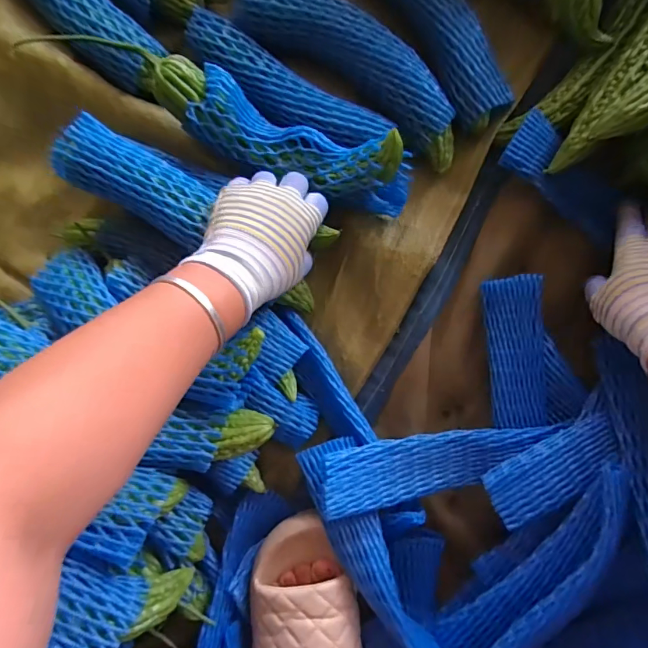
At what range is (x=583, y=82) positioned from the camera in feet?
1.31

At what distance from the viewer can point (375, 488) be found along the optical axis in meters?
0.39

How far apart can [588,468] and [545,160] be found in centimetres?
27.3

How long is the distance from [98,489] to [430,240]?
34.6 centimetres

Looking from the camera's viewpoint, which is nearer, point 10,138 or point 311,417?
point 311,417

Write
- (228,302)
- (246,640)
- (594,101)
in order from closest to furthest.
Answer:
(228,302) → (594,101) → (246,640)

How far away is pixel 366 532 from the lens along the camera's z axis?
39.0 centimetres

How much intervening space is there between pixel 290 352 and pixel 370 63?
0.925 feet

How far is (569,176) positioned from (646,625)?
1.253 feet

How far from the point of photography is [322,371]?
429mm

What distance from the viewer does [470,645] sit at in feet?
1.28

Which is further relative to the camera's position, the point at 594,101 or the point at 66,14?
the point at 66,14

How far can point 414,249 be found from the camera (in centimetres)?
43.2

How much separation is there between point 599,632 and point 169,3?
27.12 inches

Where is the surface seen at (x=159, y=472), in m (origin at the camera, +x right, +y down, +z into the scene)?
(-0.138, 0.124, 0.368)

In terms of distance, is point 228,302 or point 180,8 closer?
point 228,302

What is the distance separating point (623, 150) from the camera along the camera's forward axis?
1.315 feet

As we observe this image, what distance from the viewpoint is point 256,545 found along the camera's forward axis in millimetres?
441

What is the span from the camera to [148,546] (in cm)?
38.9

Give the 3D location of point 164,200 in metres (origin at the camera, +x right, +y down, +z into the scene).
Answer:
(-0.139, -0.108, 0.384)

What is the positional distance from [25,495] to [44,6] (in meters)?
0.49

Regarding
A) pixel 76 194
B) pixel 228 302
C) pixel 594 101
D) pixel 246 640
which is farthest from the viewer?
pixel 76 194

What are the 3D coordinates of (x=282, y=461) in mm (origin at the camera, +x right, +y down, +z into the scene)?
(-43, 143, 456)
